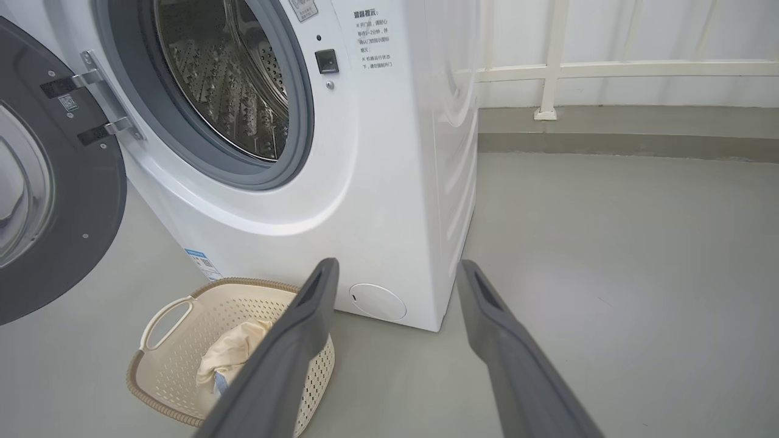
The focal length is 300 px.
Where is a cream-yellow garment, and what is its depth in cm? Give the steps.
Location: (226, 356)
Endpoints: (205, 386), (253, 319)
Size in the image = √((253 - 205)² + (386 - 319)²) = 82 px
Real size ≈ 11.9 cm
Distance = focal length × real size / size in the image = 300 × 11.9 / 82 = 43.5 cm
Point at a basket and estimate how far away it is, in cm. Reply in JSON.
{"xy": [234, 300], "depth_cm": 53.6}
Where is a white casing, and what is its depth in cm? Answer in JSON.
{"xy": [372, 208], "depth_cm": 36.8}
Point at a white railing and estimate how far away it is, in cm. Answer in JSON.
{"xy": [555, 70], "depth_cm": 87.3}
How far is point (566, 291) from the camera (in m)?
0.55
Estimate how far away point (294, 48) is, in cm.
28.5
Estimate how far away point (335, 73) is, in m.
0.29
